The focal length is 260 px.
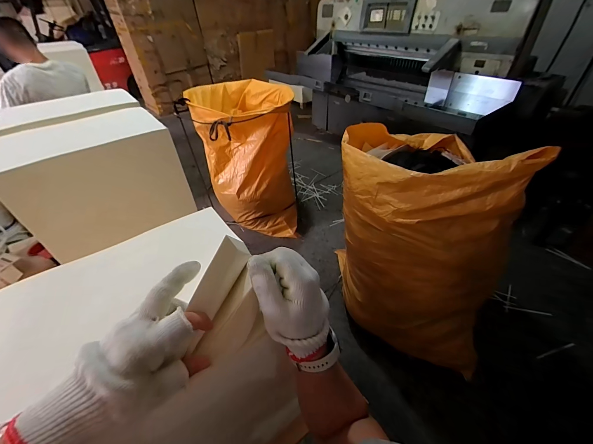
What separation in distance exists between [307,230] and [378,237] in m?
1.10

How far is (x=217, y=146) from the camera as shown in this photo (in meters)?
1.77

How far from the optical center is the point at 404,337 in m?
1.45

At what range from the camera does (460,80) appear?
7.574 feet

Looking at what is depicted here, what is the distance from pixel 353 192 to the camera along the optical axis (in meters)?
1.21

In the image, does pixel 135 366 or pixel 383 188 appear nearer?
pixel 135 366

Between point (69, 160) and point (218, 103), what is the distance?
173.4 cm

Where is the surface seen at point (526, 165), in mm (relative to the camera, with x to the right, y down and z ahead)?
(732, -181, 834)

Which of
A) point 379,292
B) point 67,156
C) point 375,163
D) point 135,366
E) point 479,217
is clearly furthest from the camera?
point 379,292

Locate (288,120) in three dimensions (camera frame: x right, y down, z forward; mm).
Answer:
(-54, -680, 1752)

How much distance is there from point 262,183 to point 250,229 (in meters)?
0.45

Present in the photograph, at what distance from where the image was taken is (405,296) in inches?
52.07

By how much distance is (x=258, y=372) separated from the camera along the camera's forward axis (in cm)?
33.9

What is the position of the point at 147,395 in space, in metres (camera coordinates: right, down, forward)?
(-0.124, 0.145, 0.219)

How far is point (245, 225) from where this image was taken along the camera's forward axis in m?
2.08

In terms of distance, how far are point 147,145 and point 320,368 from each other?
2.057 ft

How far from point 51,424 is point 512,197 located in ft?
4.04

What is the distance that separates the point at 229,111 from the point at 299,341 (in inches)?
86.38

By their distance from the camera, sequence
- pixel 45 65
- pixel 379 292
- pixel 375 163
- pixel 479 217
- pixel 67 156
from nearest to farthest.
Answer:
pixel 67 156 < pixel 479 217 < pixel 375 163 < pixel 379 292 < pixel 45 65

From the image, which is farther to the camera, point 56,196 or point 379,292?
point 379,292

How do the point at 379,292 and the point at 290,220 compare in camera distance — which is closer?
the point at 379,292

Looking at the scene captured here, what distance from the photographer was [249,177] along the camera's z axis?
1806 millimetres

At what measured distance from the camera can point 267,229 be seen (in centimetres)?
210.9
